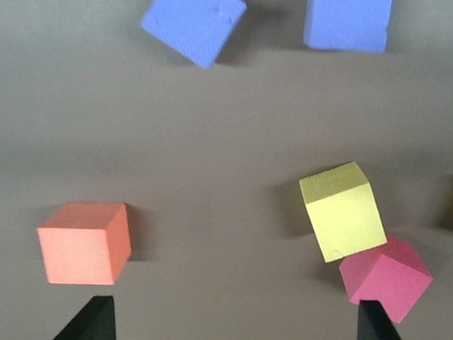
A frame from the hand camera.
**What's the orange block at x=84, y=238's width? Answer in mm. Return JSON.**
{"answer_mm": 84}

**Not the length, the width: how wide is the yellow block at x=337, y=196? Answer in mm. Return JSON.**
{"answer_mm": 59}

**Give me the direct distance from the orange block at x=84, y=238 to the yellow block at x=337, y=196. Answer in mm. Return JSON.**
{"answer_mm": 232}

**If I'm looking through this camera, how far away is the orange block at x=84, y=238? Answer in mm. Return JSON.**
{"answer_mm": 377}

